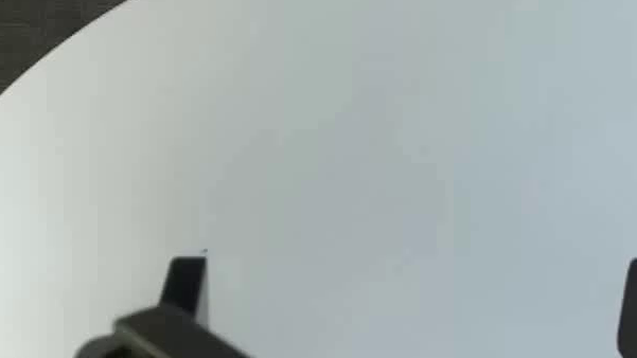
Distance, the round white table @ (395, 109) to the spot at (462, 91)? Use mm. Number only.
36
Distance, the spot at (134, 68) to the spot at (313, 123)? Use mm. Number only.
106
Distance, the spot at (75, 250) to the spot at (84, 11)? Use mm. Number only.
834
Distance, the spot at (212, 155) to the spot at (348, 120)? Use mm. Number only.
81
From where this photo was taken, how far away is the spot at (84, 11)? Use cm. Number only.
121.7
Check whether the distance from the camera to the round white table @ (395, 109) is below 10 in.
No.
